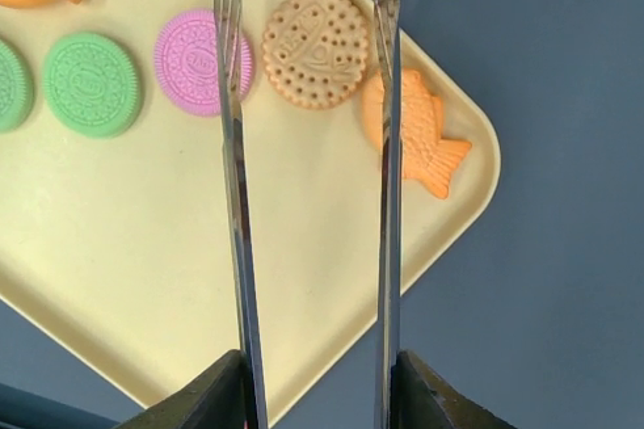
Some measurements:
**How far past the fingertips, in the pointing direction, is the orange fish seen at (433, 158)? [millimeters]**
Estimated 113 mm.

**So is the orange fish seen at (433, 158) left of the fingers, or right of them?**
It's right for the orange fish seen at (433, 158).

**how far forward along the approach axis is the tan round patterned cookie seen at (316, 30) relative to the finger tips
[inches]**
Something like 5.8 in.

